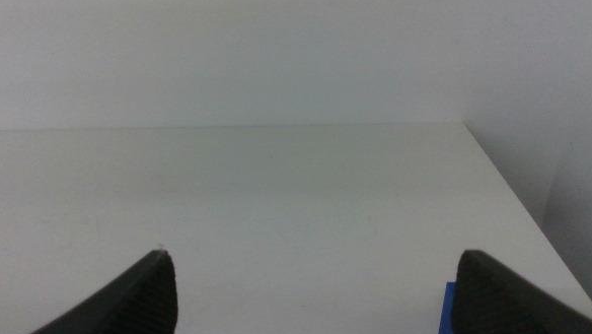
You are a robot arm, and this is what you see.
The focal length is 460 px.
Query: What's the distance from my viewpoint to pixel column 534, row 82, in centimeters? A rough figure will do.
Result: About 62cm.
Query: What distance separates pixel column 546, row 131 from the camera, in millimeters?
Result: About 657mm.
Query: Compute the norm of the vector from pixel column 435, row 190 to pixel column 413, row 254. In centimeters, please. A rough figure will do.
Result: About 12cm.
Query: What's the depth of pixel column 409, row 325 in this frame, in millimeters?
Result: About 332mm.
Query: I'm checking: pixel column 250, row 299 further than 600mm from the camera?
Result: Nope.
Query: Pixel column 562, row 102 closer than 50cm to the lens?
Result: Nope.
